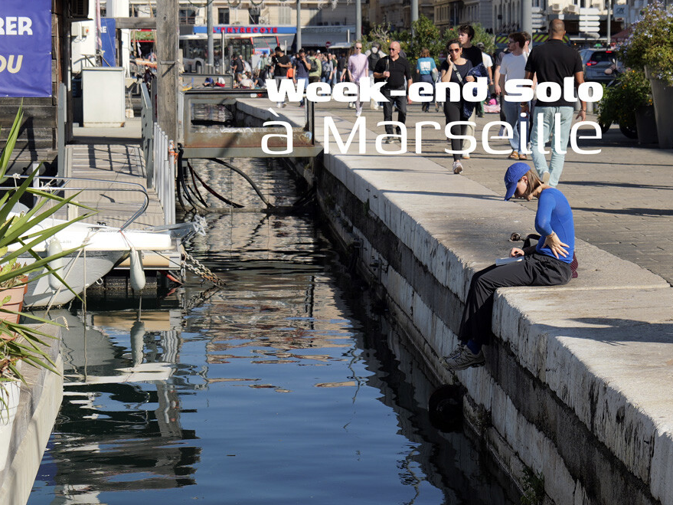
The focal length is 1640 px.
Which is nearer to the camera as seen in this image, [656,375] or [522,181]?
[656,375]

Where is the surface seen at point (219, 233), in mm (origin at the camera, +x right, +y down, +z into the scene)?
(-1487, -245, 20964)

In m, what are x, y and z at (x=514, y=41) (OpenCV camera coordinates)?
(2.00, -2.37, 18.28)

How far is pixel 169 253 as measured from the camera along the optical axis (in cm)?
1483

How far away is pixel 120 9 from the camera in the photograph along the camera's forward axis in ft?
164

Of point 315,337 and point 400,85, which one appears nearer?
point 315,337

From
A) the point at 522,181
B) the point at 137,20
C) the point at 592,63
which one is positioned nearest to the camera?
the point at 522,181

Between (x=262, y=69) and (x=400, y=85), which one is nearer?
(x=400, y=85)

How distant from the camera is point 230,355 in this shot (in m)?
12.9

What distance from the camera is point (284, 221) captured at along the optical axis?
22982 millimetres

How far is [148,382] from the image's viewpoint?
471 inches

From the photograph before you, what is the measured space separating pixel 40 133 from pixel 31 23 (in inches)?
53.4

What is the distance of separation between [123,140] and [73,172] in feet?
15.6

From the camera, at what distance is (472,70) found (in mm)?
27016

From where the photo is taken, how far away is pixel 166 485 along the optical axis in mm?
9192

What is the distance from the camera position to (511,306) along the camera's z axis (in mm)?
8726

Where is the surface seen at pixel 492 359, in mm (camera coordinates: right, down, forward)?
(884, 607, 9252)

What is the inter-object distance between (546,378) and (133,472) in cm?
283

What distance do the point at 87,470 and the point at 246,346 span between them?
3931 millimetres

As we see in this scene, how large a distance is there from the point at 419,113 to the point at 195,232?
2049cm

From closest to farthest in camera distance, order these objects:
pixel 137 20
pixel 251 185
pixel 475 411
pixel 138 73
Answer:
pixel 475 411
pixel 251 185
pixel 137 20
pixel 138 73

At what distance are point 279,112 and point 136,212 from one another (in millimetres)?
20583

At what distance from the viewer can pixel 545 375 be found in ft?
25.5
